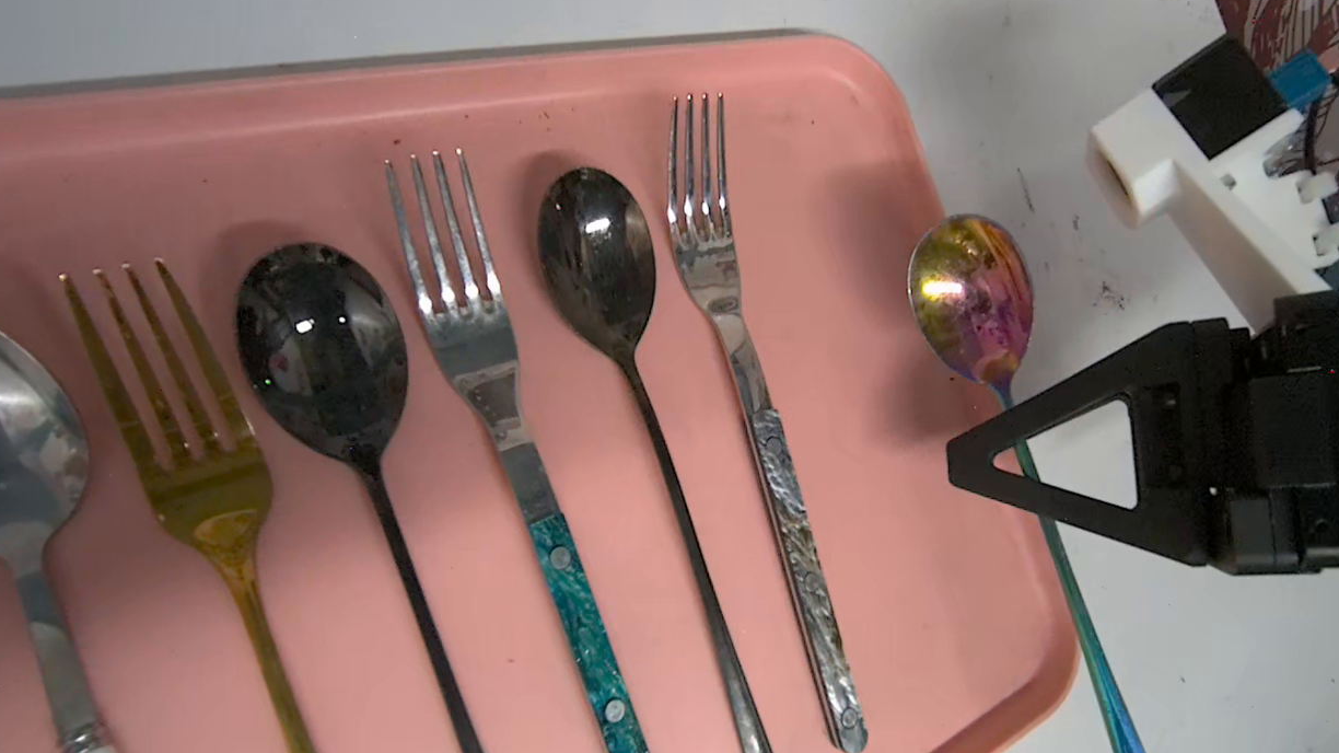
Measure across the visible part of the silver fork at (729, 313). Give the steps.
True span: about 20.2 cm
Opposite edges: (681, 101), (810, 670)
Apparent span = sqrt((810 - 681)^2 + (670 - 101)^2) = 583 px
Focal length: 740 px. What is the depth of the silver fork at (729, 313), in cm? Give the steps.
Depth = focal length * true span / apparent span = 740 * 20.2 / 583 = 25.6 cm
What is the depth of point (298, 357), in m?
0.193
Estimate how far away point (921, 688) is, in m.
0.283
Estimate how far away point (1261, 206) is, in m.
0.218
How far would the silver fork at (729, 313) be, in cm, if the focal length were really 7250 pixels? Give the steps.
Depth = focal length * true span / apparent span = 7250 * 20.2 / 583 = 251.2 cm
